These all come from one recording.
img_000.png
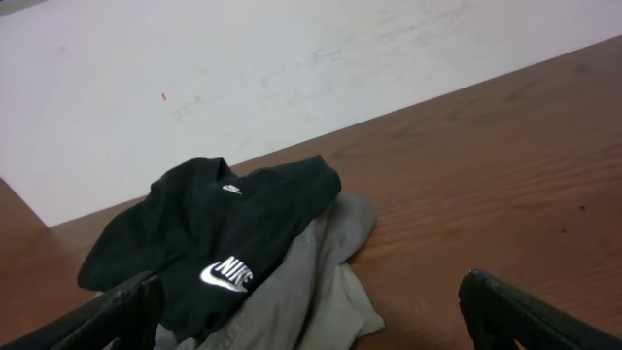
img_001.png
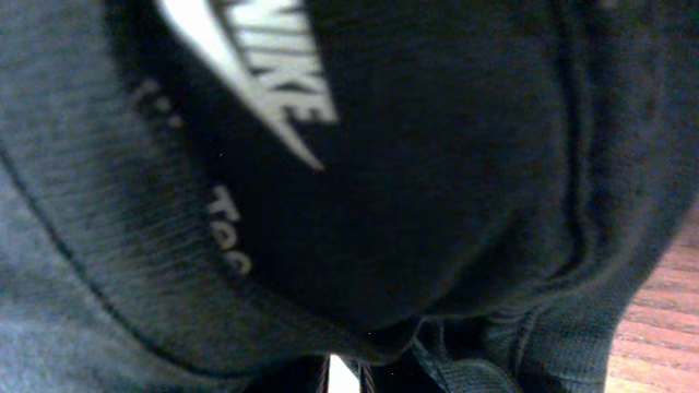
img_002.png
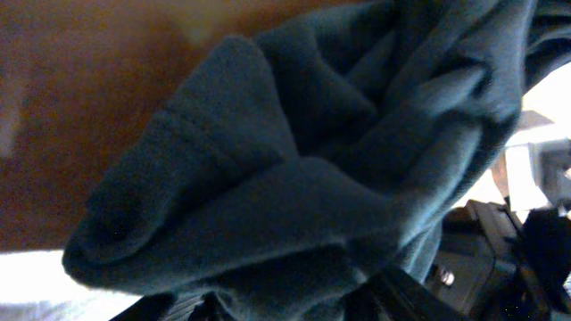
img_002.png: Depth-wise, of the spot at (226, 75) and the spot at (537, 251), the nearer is the spot at (226, 75).
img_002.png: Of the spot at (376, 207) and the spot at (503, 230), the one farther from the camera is the spot at (503, 230).
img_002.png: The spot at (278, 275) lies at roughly 0.067 m from the camera.
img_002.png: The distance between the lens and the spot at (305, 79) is 0.108 m.
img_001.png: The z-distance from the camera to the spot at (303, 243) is 0.063 m.
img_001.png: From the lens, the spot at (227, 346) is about 0.061 m away.
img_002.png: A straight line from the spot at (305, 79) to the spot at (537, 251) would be 0.147 m long.
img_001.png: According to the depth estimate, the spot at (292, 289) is 0.065 m from the camera.
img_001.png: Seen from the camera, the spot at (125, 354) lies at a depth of 0.059 m.
